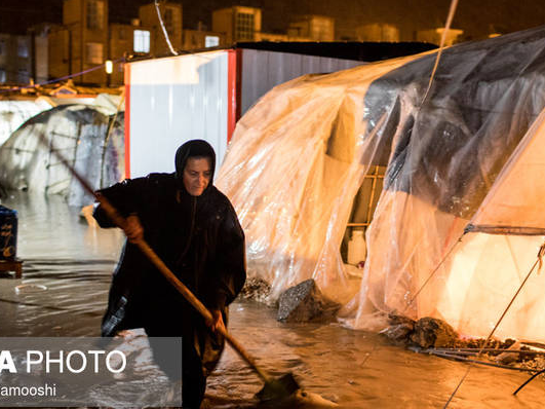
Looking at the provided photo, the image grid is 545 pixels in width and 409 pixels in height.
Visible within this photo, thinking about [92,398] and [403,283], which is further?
[403,283]

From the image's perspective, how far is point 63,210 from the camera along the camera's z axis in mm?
16654

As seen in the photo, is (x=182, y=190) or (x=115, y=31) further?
(x=115, y=31)

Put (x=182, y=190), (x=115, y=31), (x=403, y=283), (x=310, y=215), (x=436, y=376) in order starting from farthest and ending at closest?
(x=115, y=31) > (x=310, y=215) > (x=403, y=283) > (x=436, y=376) > (x=182, y=190)

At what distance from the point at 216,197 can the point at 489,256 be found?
2529 mm

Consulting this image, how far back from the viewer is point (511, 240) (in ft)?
17.6

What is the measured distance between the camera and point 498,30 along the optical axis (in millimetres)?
30516

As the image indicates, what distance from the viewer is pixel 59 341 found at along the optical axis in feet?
18.9

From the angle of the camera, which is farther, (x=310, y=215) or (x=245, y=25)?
(x=245, y=25)

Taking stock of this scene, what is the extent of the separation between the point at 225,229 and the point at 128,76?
8773 millimetres

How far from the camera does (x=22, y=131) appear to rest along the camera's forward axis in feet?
71.1

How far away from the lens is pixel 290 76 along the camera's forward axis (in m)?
10.2

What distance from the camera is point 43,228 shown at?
42.5 feet

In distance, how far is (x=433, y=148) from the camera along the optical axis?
6.15m

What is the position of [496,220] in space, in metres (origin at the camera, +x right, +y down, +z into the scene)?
(1.66, 0.12, 4.89)

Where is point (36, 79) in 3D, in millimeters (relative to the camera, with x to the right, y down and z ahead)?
(-12128, -6415, 35100)

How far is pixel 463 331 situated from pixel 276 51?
18.7 ft

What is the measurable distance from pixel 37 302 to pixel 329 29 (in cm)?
3261

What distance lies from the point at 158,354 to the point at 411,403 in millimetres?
1718

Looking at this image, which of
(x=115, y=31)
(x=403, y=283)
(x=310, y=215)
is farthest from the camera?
(x=115, y=31)

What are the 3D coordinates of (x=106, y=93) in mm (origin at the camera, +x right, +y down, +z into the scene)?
(-5901, -3959, 24125)

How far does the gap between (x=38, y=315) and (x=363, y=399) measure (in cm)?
356

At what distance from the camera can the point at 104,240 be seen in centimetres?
1147
